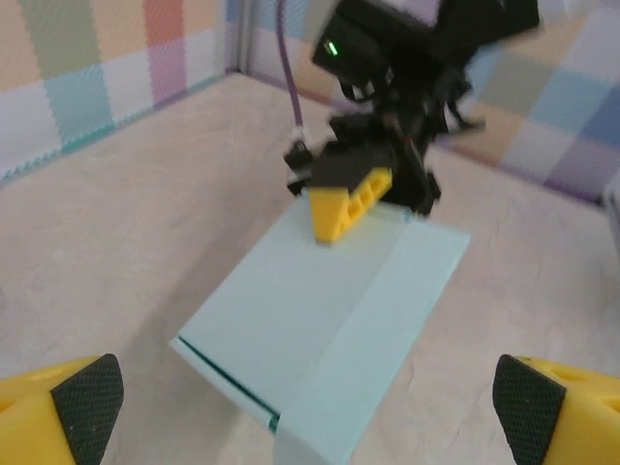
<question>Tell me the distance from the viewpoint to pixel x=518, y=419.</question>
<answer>3.3 inches</answer>
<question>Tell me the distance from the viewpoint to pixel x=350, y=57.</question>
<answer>12.4 inches</answer>
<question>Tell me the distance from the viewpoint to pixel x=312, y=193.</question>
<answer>10.6 inches</answer>
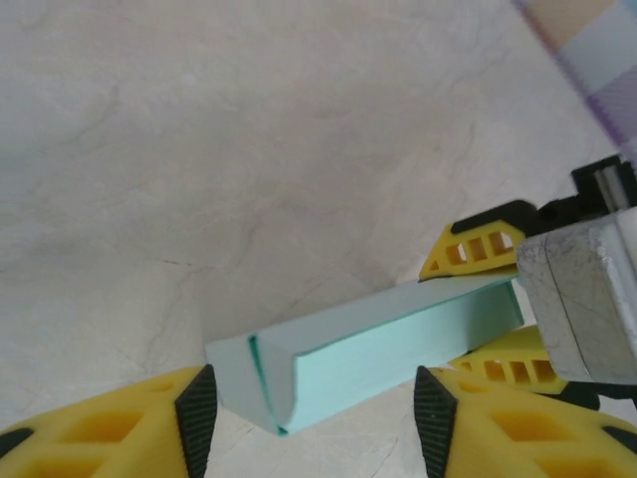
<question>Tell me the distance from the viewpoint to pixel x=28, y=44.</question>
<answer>10.6 inches</answer>
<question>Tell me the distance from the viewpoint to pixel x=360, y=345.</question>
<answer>6.2 inches</answer>
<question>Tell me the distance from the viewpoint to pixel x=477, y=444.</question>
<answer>2.5 inches</answer>
